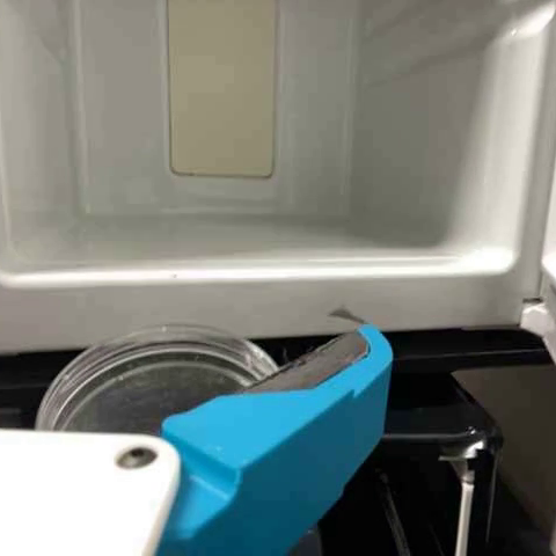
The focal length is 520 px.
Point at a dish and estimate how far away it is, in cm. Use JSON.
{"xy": [154, 388], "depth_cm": 23.1}
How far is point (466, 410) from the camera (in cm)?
28.1
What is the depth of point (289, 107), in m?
0.513
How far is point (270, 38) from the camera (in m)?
0.497
